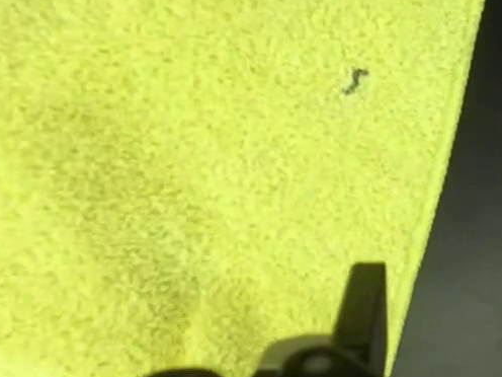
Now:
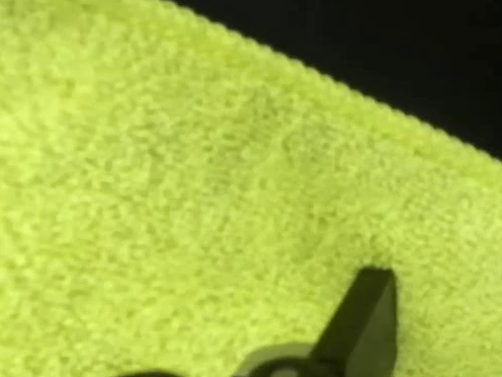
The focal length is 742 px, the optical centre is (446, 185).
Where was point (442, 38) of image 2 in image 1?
out of view
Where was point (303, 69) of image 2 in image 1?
out of view
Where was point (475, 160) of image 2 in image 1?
out of view
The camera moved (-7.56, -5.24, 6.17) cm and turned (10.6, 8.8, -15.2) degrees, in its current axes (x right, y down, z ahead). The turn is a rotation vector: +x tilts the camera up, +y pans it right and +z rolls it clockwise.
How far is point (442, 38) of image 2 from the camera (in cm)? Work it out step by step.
Same point in image 1: out of view, so can't triangulate
Estimated depth ≈ 13.8 cm
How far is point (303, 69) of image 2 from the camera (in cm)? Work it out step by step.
Same point in image 1: out of view, so can't triangulate
Estimated depth ≈ 13.6 cm
